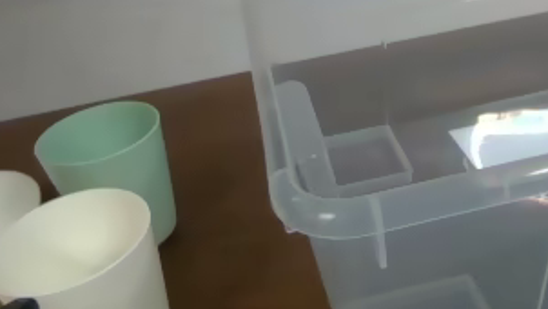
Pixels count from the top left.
How far apart are the spot at (351,129) and the spot at (153,91) in real space, point to point? Roughly is fine. -> 10 inches
Which one's nearer, the spot at (378,217) or the spot at (107,31)? -> the spot at (378,217)
farther from camera: the spot at (153,91) or the spot at (351,129)? -> the spot at (153,91)
In three-dimensional space, how far apart are the spot at (405,288) and the spot at (454,31)? Roughly is fine. -> 11 inches
